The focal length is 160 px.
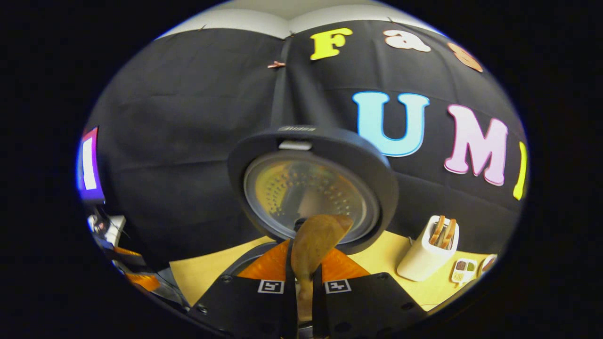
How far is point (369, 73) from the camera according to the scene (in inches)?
19.71

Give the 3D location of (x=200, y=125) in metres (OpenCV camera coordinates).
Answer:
(-0.598, -0.314, 0.694)

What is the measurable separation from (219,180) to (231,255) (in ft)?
2.04

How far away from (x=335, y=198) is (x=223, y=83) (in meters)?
1.01

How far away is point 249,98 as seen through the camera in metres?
0.85

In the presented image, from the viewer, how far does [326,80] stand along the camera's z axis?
2.083ft

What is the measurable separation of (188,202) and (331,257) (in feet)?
3.21

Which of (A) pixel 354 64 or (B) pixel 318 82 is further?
(B) pixel 318 82

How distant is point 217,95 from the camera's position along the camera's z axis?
70.3 centimetres

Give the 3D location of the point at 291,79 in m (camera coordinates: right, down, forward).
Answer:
(-0.067, -0.641, 0.741)

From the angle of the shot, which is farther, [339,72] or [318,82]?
[318,82]

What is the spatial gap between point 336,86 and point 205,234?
4.412 feet

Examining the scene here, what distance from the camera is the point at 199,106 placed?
0.64 meters

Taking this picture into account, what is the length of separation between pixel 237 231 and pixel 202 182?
56.5 centimetres

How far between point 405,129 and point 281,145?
2.009 ft

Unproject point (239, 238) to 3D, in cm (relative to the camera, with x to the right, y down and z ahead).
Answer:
(-54.4, 63.6, 109.0)

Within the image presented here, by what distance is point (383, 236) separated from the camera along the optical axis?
49.6 cm

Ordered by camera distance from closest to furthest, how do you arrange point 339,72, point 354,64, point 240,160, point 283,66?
point 240,160
point 354,64
point 339,72
point 283,66

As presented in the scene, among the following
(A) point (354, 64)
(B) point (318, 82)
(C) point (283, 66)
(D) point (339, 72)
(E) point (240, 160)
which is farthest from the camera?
(C) point (283, 66)

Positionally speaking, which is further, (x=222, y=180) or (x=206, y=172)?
(x=222, y=180)

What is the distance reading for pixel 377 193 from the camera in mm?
135

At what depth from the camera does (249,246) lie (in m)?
0.45

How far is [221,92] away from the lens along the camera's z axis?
27.93 inches
